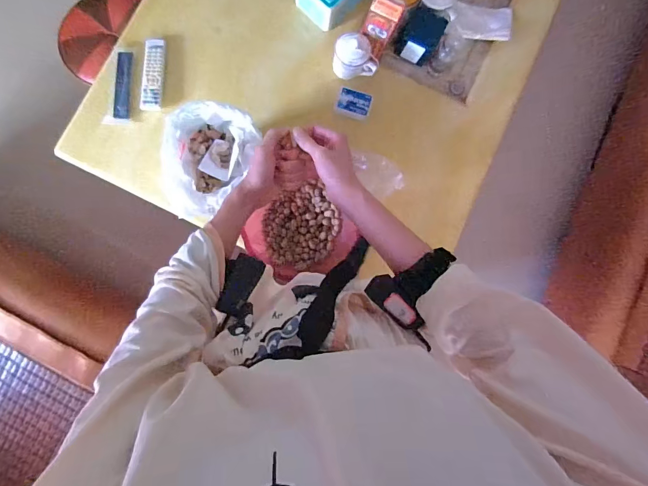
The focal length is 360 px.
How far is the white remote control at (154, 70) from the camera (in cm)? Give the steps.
Edges: (156, 38), (149, 111)
True span across the view: about 18.2 cm
Apparent span = sqrt((156 - 149)^2 + (111 - 38)^2) = 73 px
Depth = focal length * true span / apparent span = 360 * 18.2 / 73 = 89.8 cm
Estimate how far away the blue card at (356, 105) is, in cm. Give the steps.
Edges: (337, 98), (370, 108)
True span across the view: about 8.7 cm
Apparent span = sqrt((370 - 337)^2 + (108 - 98)^2) = 34 px
Depth = focal length * true span / apparent span = 360 * 8.7 / 34 = 92.1 cm
